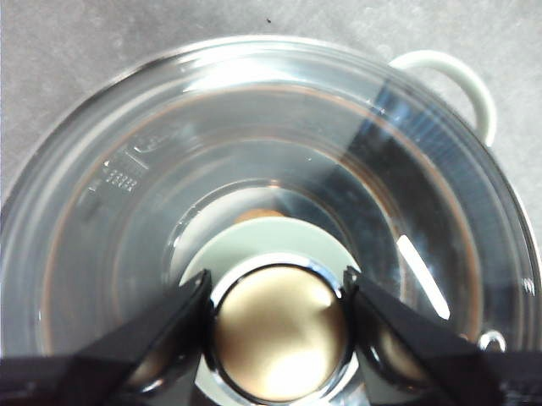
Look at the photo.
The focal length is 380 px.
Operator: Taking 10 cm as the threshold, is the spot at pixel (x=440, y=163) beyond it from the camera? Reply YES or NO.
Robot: YES.
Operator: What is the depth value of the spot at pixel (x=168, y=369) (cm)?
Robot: The distance from the camera to the spot at pixel (x=168, y=369) is 9.1 cm.
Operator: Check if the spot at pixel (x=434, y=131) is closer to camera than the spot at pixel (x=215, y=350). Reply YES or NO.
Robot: NO.
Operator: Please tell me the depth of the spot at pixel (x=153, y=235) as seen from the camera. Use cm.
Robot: The distance from the camera to the spot at pixel (x=153, y=235) is 24.0 cm.
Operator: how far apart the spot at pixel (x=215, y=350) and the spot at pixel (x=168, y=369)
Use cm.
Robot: A straight line from the spot at pixel (x=215, y=350) to the spot at pixel (x=168, y=369) would be 1.9 cm long.
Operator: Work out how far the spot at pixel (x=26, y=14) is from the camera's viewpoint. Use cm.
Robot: The distance from the camera to the spot at pixel (x=26, y=14) is 31.8 cm.
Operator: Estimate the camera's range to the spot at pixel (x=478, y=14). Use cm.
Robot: The spot at pixel (x=478, y=14) lies at roughly 35.0 cm from the camera.
